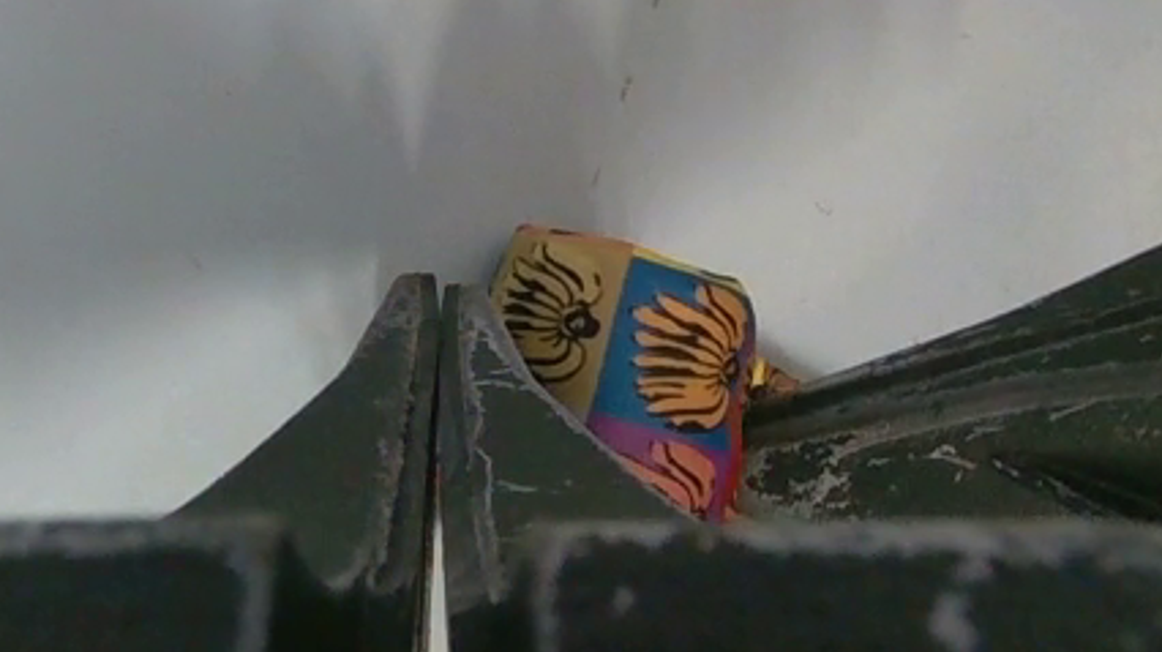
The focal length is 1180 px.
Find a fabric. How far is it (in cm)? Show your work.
Position in the image: (628, 323)
Edge pixels: (493, 292), (744, 412)
Size in pixels = sqrt((744 - 493)^2 + (412 - 292)^2) = 278 px
Real size: about 3.5 cm
Distance = focal length * real size / size in pixels = 1180 * 3.5 / 278 = 14.9 cm
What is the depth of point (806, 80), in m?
0.212
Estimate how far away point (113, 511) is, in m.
0.141
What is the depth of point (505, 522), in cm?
7.5
